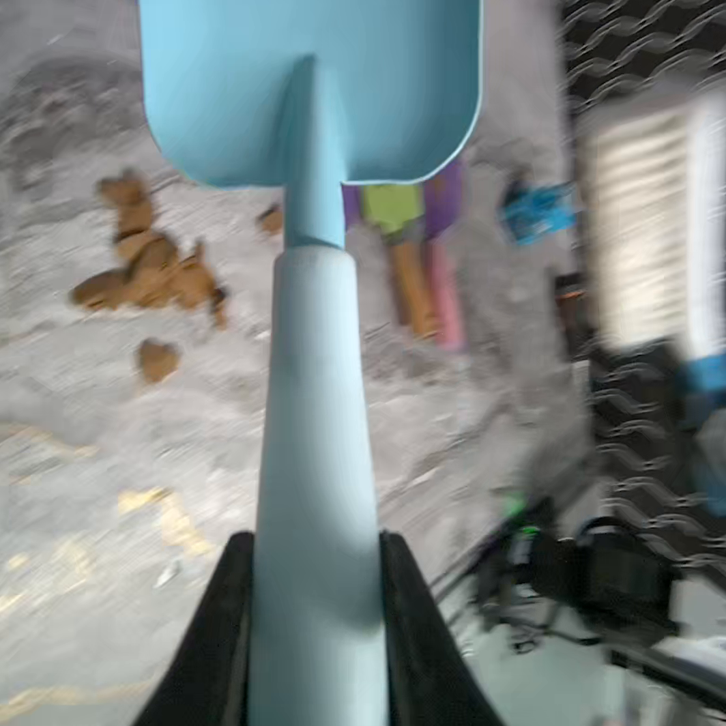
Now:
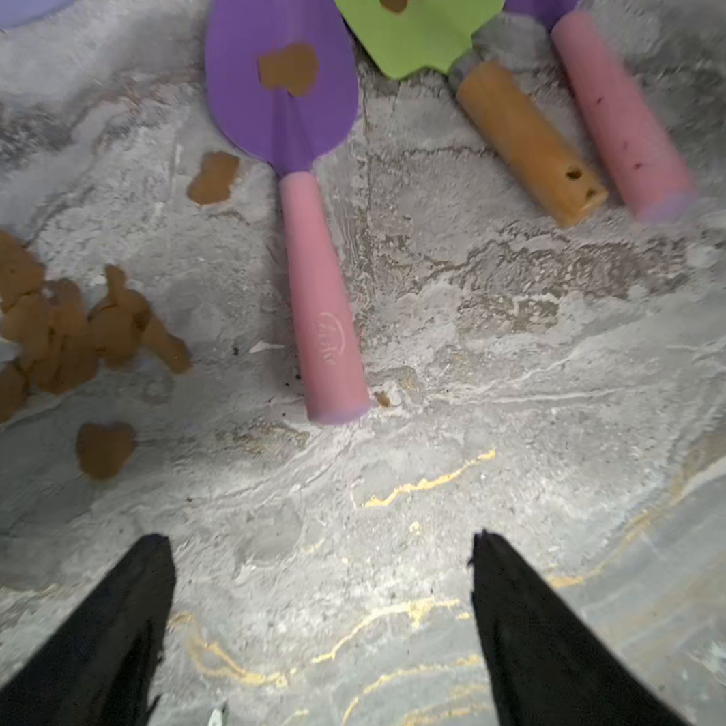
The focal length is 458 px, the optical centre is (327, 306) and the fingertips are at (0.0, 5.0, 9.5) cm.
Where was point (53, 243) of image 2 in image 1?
[165, 203]
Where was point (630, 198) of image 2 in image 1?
[438, 337]
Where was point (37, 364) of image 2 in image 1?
[140, 282]
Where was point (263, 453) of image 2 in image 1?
[248, 401]
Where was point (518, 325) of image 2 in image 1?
[378, 376]
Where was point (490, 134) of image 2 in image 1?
[399, 275]
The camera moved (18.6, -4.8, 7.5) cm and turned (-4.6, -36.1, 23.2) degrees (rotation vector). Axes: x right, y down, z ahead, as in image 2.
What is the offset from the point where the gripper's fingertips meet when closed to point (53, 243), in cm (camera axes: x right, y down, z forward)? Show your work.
In image 1: (165, 203)
Lens distortion: small
With the camera's turn undone = (165, 203) rotated by (4.6, 36.1, -23.2) degrees = (420, 181)
Shift in x = 420 - 53 = 367 px
Pixels from centre = 420 - 327 = 93 px
Depth = (focal length * move right - pixels from centre * move ahead) / shift = (458 * 18.6 - 93 * 7.5) / 367 = (8518.8 - 697.5) / 367 = 7821.3 / 367 = 21.3 cm
Right of the camera ~ -12.7 cm
Down from the camera ~ -2.7 cm
Offset = (right, down, depth) - fingertips = (-12.7, -2.7, 21.3) - (0.0, 5.0, 9.5) = (-12.7, -7.7, 11.8) cm
Would closing now pinch that exact spot? no
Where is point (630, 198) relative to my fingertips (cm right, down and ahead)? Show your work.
In image 1: (438, 337)
Lens distortion: small
With the camera's turn undone = (438, 337) rotated by (4.6, 36.1, -23.2) degrees = (853, 157)
Shift in x = 853 - 630 = 223 px
Pixels from centre = 853 - 327 = 526 px
Depth = (focal length * move right - pixels from centre * move ahead) / shift = (458 * 18.6 - 526 * 7.5) / 223 = (8518.8 - 3945) / 223 = 4573.8 / 223 = 20.5 cm
Right of the camera ~ 13.6 cm
Down from the camera ~ -4.5 cm
Offset = (right, down, depth) - fingertips = (13.6, -4.5, 20.5) - (0.0, 5.0, 9.5) = (13.6, -9.5, 11.0) cm
Would closing now pinch that exact spot? no
